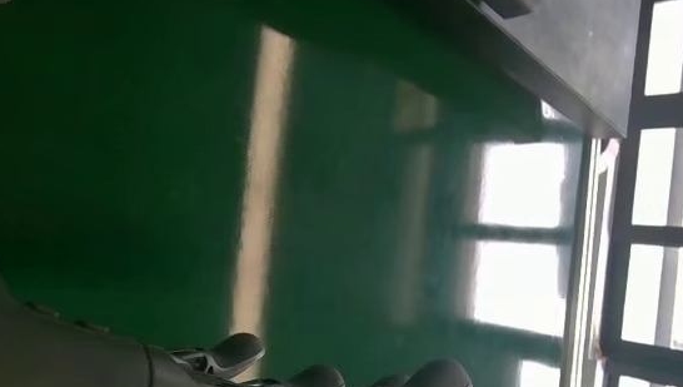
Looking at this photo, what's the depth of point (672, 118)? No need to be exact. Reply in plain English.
Around 253 cm.

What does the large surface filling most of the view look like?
It is a smooth, shiny green surface that reflects light from the windows.

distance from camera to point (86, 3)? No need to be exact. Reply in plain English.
It's roughly 23 cm from the lens.

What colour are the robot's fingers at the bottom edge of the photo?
Dark grey or black

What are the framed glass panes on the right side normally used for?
Letting in daylight

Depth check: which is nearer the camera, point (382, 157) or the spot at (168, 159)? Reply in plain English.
The spot at (168, 159), it seems.

